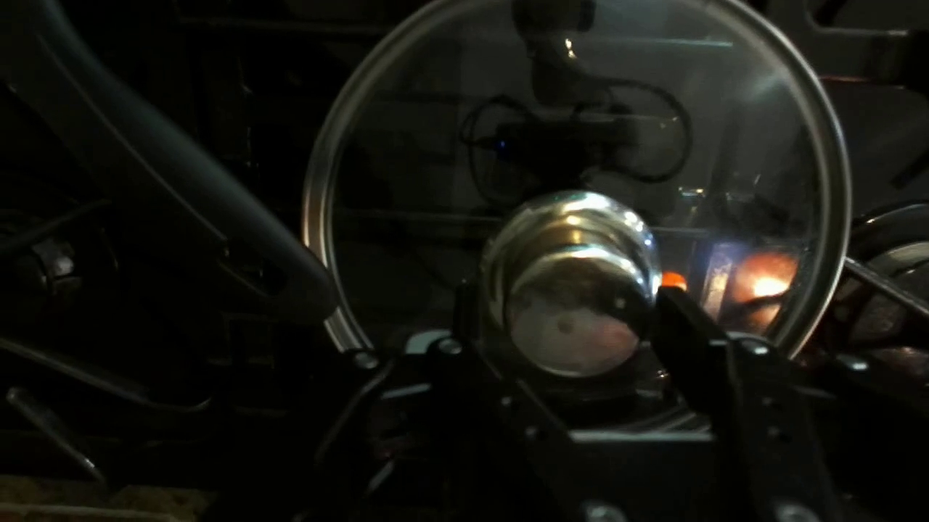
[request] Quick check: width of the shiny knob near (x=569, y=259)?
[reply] I'd estimate 5.4 cm.
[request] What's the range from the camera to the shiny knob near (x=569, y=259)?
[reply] Roughly 15.0 cm.
